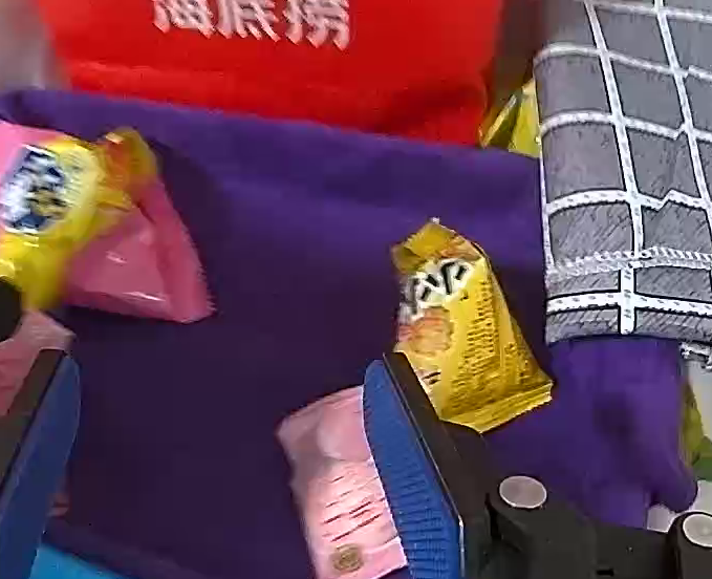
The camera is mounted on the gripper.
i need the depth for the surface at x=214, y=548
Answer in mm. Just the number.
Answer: 220
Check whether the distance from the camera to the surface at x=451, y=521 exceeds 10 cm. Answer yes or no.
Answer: no
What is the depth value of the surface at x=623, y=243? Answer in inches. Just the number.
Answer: 9.2
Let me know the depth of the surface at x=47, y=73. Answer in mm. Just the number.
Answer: 332
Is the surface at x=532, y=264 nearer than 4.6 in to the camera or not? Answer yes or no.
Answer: no
